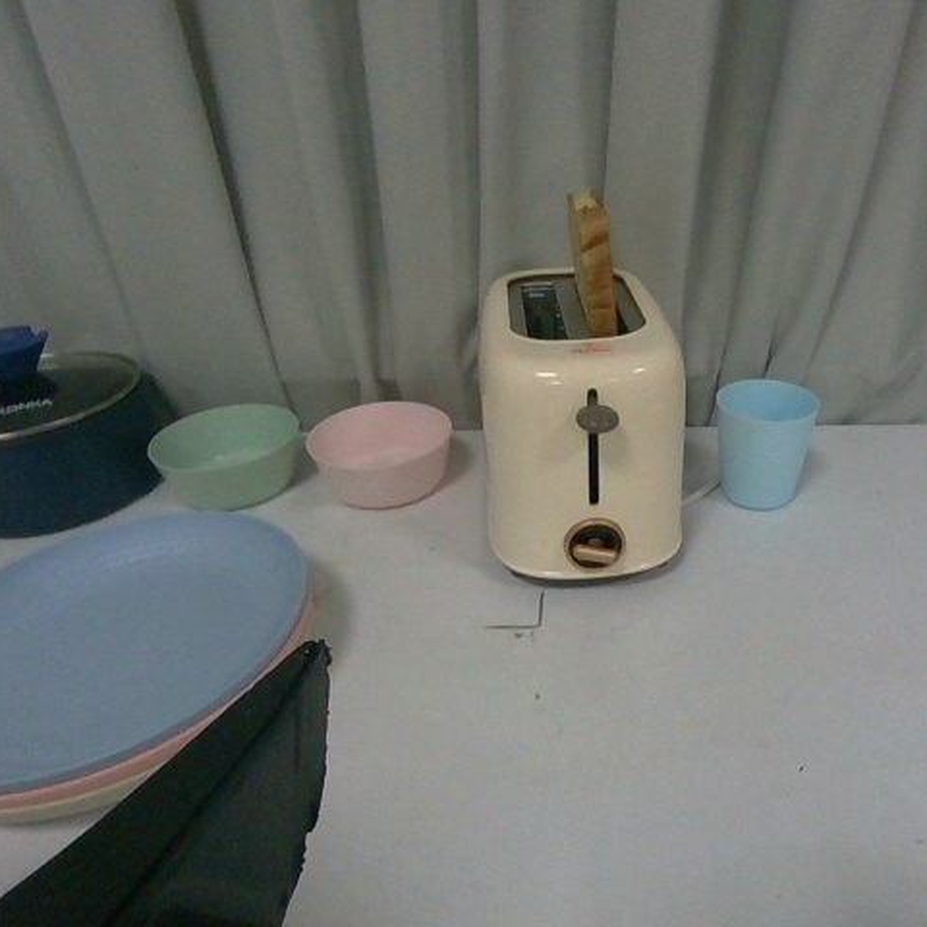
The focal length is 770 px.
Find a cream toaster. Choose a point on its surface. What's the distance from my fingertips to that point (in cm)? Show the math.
Where the fingertips would meet: pixel (609, 645), depth ≈ 10.0 cm
Cream toaster: pixel (584, 414), depth ≈ 44.0 cm
Forward = object depth - fingertip depth = 44.0 - 10.0 = 34.0 cm
Right of the fingertips ≈ 1.2 cm
Down from the fingertips ≈ -5.6 cm
Total distance = sqrt(forward^2 + right^2 + down^2) = sqrt(34.0^2 + 1.2^2 + (-5.6)^2) = 34.5 cm
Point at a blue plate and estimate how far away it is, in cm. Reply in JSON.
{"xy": [99, 646], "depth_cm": 47.7}
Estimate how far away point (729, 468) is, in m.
0.596
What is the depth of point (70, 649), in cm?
47.4
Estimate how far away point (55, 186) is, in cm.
60.1
